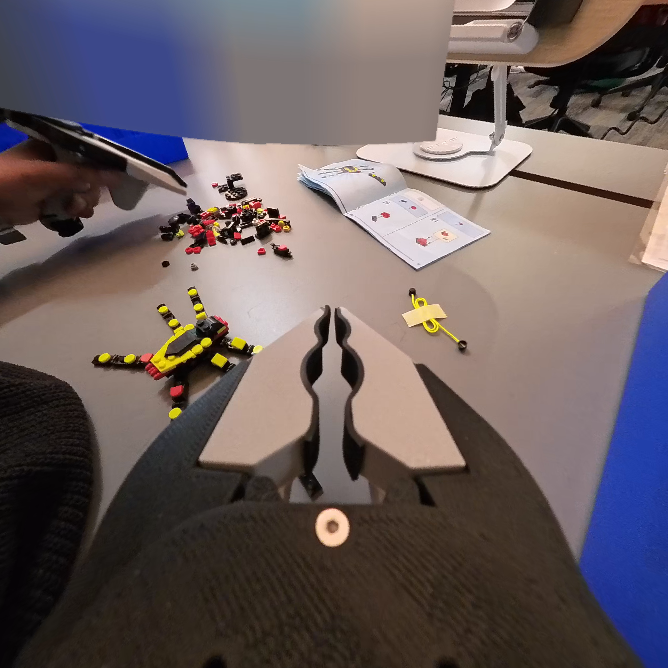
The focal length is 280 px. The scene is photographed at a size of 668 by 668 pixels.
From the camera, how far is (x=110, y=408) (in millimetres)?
208

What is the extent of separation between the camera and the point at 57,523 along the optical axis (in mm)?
153

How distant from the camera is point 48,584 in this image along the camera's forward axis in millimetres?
141

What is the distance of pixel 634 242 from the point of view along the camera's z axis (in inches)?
10.73

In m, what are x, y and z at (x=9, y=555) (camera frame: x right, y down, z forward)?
(-0.156, 0.106, 0.134)

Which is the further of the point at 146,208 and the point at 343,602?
the point at 146,208

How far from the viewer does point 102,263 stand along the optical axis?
1.067ft

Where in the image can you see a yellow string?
(432, 323)

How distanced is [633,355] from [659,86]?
11.777 feet

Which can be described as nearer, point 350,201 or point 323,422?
point 323,422

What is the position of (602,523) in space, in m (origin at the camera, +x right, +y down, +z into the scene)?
(0.128, 0.091, 0.134)

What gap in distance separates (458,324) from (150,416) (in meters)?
0.246

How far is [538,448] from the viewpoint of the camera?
16.7 centimetres

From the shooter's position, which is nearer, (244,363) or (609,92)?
(244,363)

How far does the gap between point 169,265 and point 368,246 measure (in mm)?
223

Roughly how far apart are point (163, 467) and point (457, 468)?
6.7 cm

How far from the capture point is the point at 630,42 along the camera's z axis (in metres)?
1.219

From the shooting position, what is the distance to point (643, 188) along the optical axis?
0.329 meters
